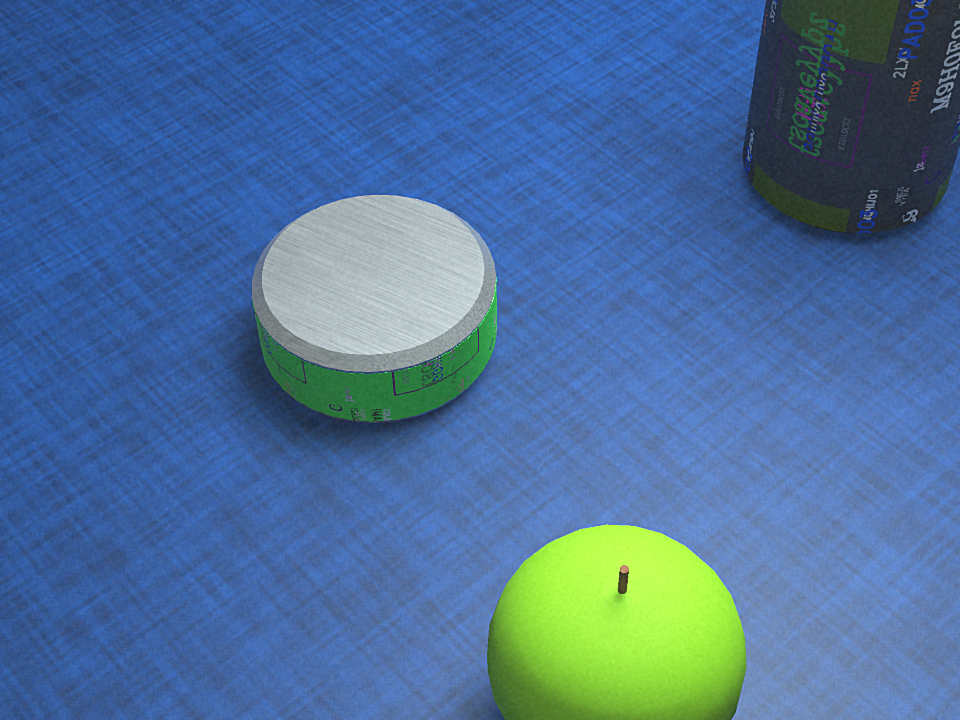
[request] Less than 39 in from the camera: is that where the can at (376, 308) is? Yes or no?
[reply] yes
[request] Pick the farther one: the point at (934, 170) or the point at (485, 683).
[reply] the point at (934, 170)
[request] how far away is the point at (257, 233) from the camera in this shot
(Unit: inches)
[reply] about 22.9 in
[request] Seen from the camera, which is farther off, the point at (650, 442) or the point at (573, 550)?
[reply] the point at (650, 442)
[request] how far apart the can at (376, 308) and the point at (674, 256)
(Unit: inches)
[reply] about 5.0 in
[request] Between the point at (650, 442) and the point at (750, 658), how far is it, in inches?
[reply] about 3.4 in
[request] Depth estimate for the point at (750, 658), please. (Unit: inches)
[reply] about 18.0 in
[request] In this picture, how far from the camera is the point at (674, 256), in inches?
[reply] about 22.4 in
